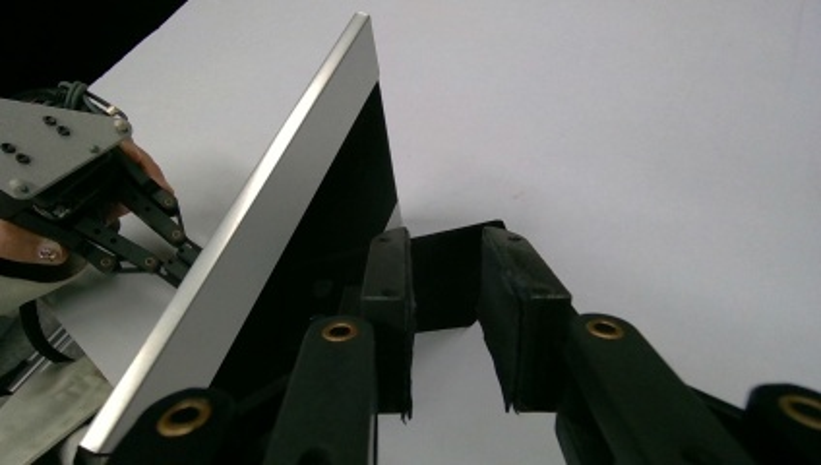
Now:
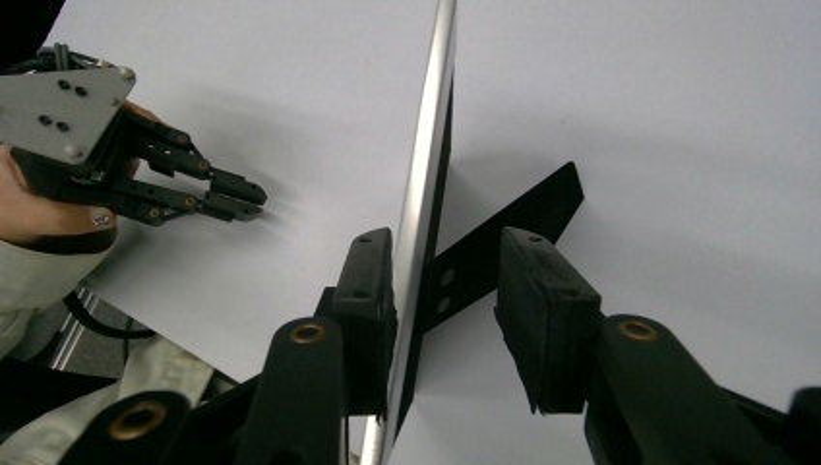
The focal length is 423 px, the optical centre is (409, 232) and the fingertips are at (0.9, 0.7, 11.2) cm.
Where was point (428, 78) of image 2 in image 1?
[317, 78]
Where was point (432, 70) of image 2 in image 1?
[323, 73]
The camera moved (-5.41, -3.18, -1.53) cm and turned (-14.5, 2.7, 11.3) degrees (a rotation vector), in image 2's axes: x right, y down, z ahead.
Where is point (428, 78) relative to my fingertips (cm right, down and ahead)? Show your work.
Same point in image 1: (317, 78)
Lens distortion: small
Corrected for the turn = (317, 78) rotated by (14.5, -2.7, -11.3) degrees = (238, -33)
Disparity in x = 238 - 428 = -190 px
Pixels from centre = 238 - 409 = -171 px
Depth = (focal length × move right - pixels from centre × move ahead) / disparity = (423 × (-5.41) - (-171) × (-1.53)) / (-190) = (-2288.43 - 261.63) / (-190) = -2550.06 / (-190) = 13.4 cm
Right of the camera = (x - centre x) × depth / focal length = (428 - 409) × 13.4 / 423 = 0.6 cm
Down from the camera = (y - centre y) × depth / focal length = (78 - 232) × 13.4 / 423 = -4.9 cm
Offset = (right, down, depth) - fingertips = (0.6, -4.9, 13.4) - (0.9, 0.7, 11.2) = (-0.3, -5.6, 2.2) cm
If I closed now, would that point be between the fingertips? no
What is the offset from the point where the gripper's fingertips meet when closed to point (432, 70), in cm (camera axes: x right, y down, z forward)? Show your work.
Same point in image 1: (323, 73)
Lens distortion: small
Corrected for the turn = (323, 73) rotated by (14.5, -2.7, -11.3) degrees = (243, -41)
Disparity in x = 243 - 432 = -189 px
Pixels from centre = 243 - 409 = -166 px
Depth = (focal length × move right - pixels from centre × move ahead) / disparity = (423 × (-5.41) - (-166) × (-1.53)) / (-189) = (-2288.43 - 253.98) / (-189) = -2542.41 / (-189) = 13.5 cm
Right of the camera = (x - centre x) × depth / focal length = (432 - 409) × 13.5 / 423 = 0.7 cm
Down from the camera = (y - centre y) × depth / focal length = (70 - 232) × 13.5 / 423 = -5.2 cm
Offset = (right, down, depth) - fingertips = (0.7, -5.2, 13.5) - (0.9, 0.7, 11.2) = (-0.2, -5.9, 2.3) cm
If I closed now, would that point be between the fingertips? no
